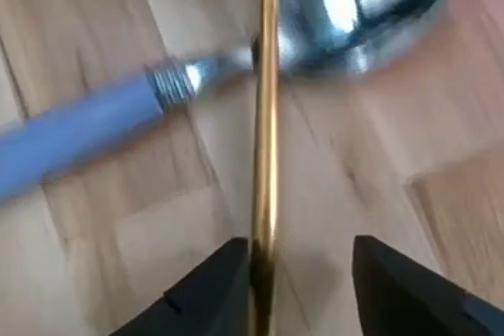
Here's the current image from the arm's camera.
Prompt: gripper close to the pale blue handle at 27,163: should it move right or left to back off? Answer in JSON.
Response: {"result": "right"}

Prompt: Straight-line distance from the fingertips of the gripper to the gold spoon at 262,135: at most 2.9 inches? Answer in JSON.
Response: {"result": true}

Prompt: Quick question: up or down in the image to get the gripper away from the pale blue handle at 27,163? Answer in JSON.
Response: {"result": "down"}

